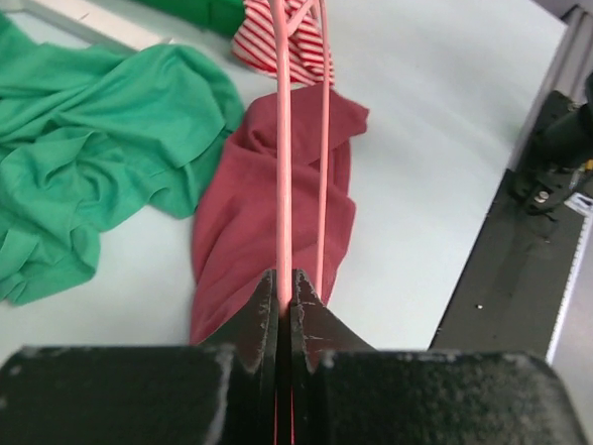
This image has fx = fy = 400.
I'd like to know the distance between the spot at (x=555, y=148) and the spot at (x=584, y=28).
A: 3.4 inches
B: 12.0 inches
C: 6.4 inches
B

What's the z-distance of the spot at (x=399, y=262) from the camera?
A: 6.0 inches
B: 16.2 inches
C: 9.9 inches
B

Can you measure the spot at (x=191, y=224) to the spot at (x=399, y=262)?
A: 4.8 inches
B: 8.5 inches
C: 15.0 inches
B

